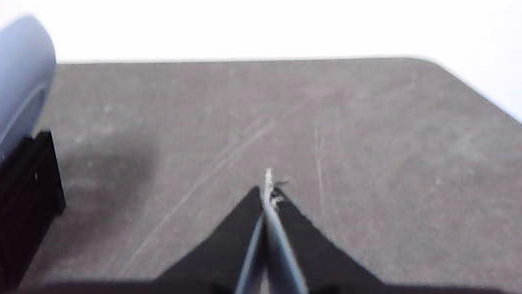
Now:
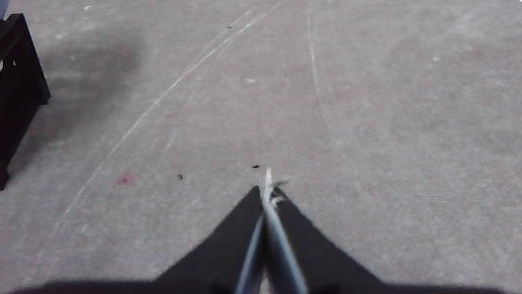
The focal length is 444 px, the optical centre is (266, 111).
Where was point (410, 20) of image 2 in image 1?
[413, 137]
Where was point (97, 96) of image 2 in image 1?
[110, 208]
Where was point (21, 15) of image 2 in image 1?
[49, 133]
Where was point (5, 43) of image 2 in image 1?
[31, 161]
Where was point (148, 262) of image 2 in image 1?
out of view
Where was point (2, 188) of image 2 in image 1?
out of view
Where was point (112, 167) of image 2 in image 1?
hidden
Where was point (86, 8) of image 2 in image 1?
[106, 110]
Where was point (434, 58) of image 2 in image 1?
[436, 181]
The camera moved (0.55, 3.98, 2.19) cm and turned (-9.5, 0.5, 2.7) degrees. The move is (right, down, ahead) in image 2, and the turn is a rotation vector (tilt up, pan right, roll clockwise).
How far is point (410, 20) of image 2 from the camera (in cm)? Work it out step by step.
In image 1: (413, 137)
Lens distortion: small
Corrected for the turn = (413, 137) rotated by (9.5, -0.5, -2.7) degrees = (409, 56)
Disparity in y = 56 - 20 = 36 px
Pixels from centre = 56 - 111 = -55 px
Depth = (focal length * move down - pixels from centre * move ahead) / disparity = (444 * 3.98 - (-55) * 2.19) / 36 = (1767.12 - (-120.45)) / 36 = 1887.57 / 36 = 52.4 cm
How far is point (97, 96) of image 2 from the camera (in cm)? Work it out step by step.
In image 1: (110, 208)
Lens distortion: small
Corrected for the turn = (110, 208) rotated by (9.5, -0.5, -2.7) degrees = (112, 140)
Disparity in y = 140 - 96 = 44 px
Pixels from centre = 140 - 111 = 29 px
Depth = (focal length * move down - pixels from centre * move ahead) / disparity = (444 * 3.98 - 29 * 2.19) / 44 = (1767.12 - 63.51) / 44 = 1703.61 / 44 = 38.7 cm
